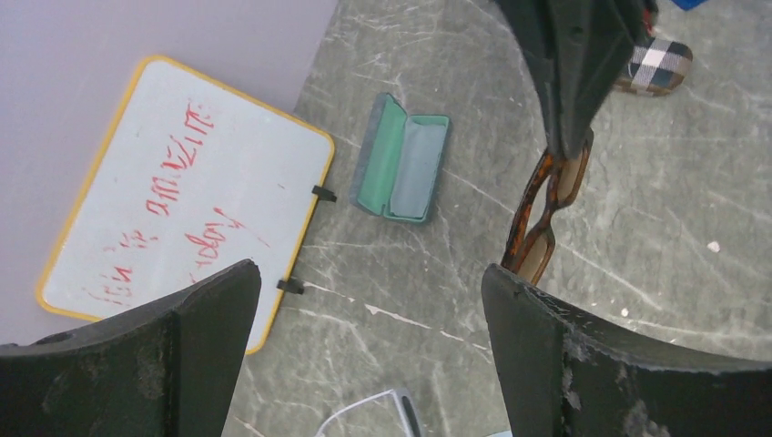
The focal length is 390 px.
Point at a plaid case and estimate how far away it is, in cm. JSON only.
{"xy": [652, 76], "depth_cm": 42.9}
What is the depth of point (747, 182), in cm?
39.1
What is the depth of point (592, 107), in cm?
25.4
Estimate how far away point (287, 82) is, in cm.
70.4
